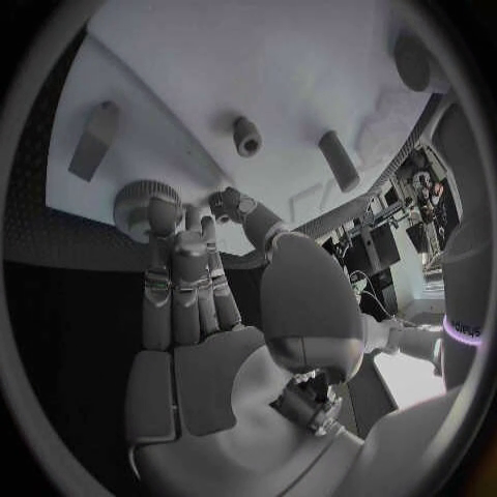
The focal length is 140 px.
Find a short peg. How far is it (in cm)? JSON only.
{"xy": [247, 136], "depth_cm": 5.5}
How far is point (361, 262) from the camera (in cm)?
96.6
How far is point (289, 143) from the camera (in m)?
0.084
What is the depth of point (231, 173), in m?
0.094
